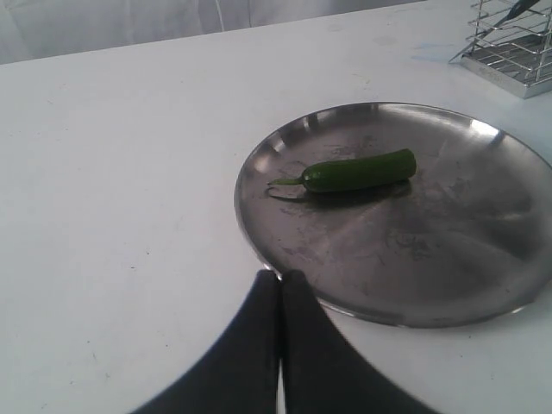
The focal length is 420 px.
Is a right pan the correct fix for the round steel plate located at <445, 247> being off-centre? yes
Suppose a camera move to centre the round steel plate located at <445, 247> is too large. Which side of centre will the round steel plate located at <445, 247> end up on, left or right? left
